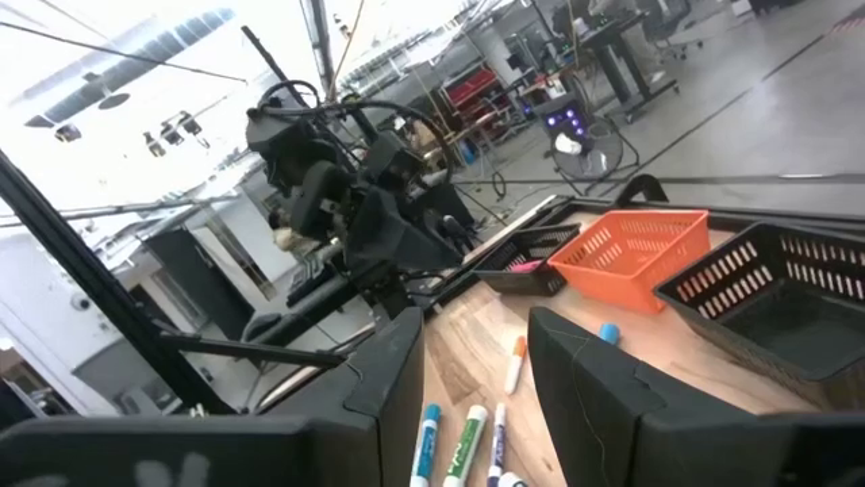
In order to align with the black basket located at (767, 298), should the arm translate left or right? Right
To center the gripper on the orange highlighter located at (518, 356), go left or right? Right
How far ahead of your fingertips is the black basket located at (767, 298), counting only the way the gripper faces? 22.5 centimeters
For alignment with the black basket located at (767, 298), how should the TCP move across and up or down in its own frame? Right: 26.4 centimeters and down: 11.2 centimeters
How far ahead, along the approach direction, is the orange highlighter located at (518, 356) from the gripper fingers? 32.0 centimeters
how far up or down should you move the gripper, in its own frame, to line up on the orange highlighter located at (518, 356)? Down: 23.3 centimeters
